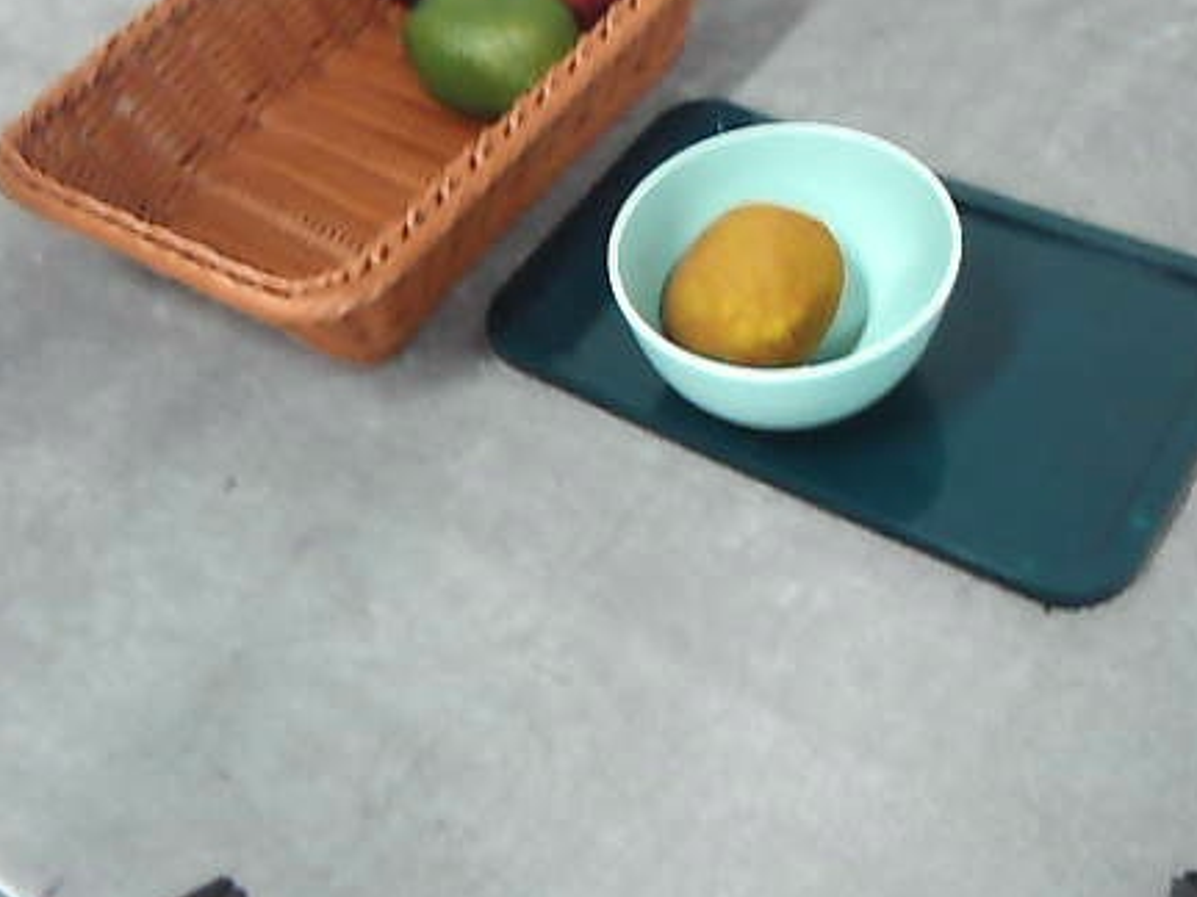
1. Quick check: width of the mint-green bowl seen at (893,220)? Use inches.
5 inches
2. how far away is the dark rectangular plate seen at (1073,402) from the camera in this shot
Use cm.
45 centimetres
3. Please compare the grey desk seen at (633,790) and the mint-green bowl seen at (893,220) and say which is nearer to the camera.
The grey desk
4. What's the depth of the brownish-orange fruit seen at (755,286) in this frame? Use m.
0.43 metres
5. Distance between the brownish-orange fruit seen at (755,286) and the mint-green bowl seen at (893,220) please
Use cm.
6 centimetres
